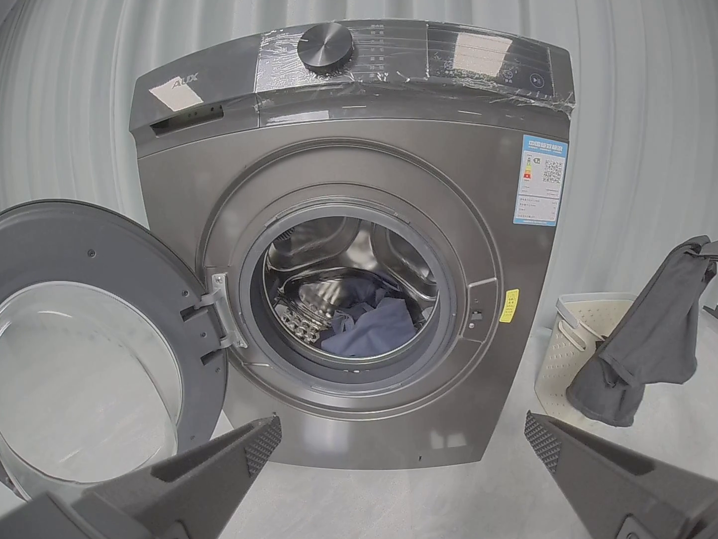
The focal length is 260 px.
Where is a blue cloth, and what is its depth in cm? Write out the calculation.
Pixel: (383, 328)
Edge pixels: (321, 342), (410, 318)
Size in the image = sqrt((410 - 321)^2 + (342 - 318)^2) = 92 px
Real size: about 21.2 cm
Depth = focal length * real size / size in the image = 260 * 21.2 / 92 = 59.9 cm
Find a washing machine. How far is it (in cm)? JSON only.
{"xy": [353, 190], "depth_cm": 29.4}
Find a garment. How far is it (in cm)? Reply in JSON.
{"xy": [615, 381], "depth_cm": 44.5}
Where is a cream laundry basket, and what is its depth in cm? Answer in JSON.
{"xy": [588, 315], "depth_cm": 70.0}
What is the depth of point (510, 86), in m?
0.225
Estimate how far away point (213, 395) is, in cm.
33.3
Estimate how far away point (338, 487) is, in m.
0.521
